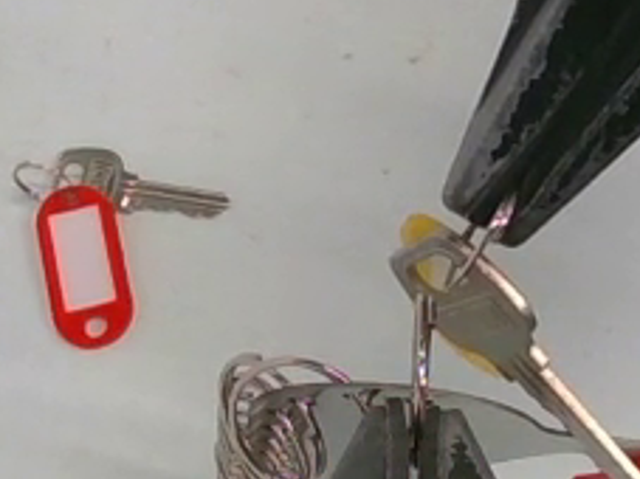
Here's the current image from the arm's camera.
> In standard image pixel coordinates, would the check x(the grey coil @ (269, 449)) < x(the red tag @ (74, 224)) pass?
no
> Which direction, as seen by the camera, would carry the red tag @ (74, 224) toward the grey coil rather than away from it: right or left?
right
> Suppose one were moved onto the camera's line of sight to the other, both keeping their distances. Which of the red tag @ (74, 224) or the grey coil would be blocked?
the red tag
